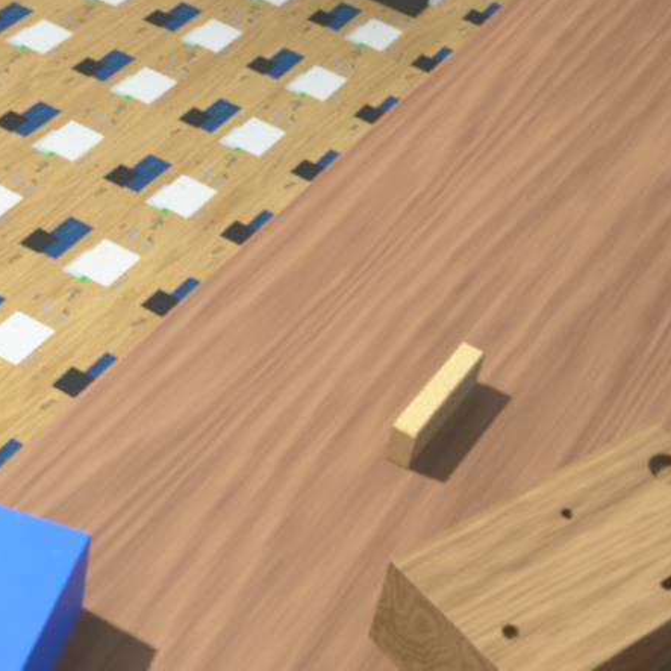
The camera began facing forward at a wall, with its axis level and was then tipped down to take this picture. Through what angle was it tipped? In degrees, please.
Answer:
approx. 40°
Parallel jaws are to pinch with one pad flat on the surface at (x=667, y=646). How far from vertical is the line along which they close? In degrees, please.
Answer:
approx. 90°
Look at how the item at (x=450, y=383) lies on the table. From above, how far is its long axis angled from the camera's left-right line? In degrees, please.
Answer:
approx. 60°
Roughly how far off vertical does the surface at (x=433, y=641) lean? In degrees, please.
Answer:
approx. 0°
